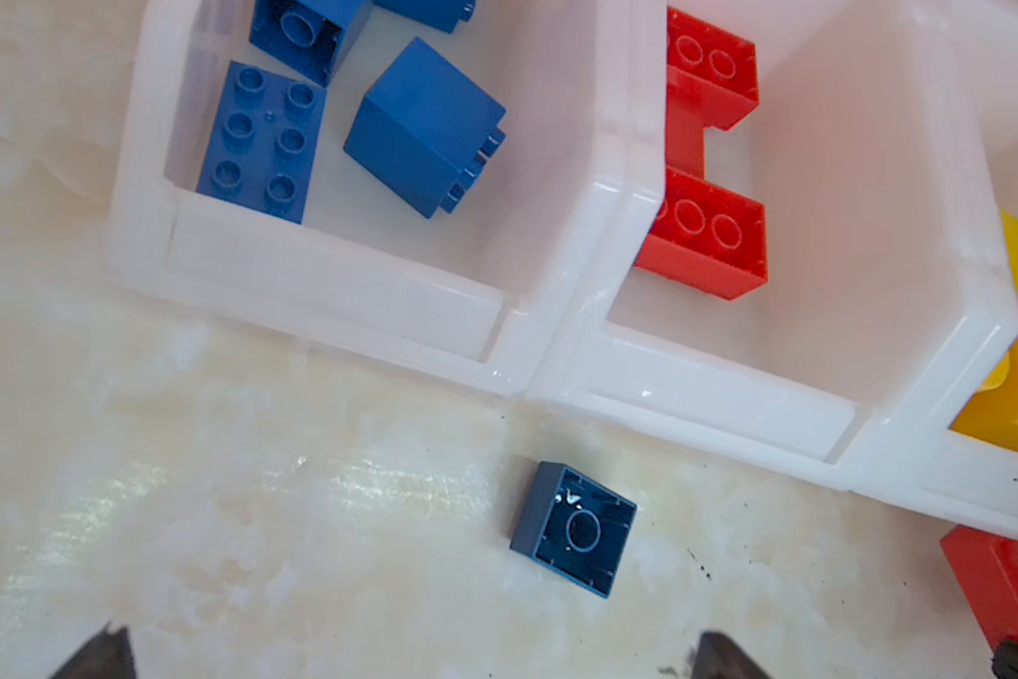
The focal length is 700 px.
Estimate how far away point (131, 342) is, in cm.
23.3
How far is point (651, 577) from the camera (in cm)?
26.5
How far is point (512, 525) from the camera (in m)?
0.26
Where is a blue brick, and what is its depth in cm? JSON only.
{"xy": [268, 113], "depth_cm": 22.7}
